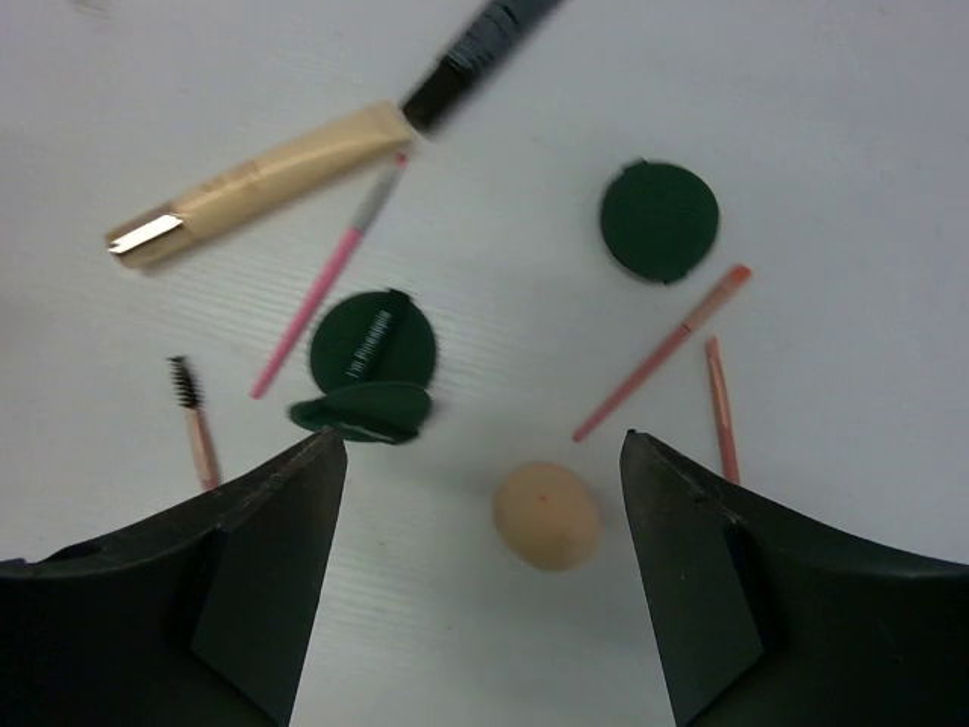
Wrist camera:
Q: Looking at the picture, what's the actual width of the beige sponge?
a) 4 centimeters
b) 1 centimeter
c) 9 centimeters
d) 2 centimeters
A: a
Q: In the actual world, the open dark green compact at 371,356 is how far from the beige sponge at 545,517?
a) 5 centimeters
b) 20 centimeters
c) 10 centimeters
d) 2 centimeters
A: c
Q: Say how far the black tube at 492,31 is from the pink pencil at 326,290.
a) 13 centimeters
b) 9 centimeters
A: a
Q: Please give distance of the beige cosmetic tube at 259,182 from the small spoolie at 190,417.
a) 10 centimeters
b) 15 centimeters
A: a
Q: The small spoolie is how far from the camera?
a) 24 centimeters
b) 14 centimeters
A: a
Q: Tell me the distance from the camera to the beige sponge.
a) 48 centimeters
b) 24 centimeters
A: b
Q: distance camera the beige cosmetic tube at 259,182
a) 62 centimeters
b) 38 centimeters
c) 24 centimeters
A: c
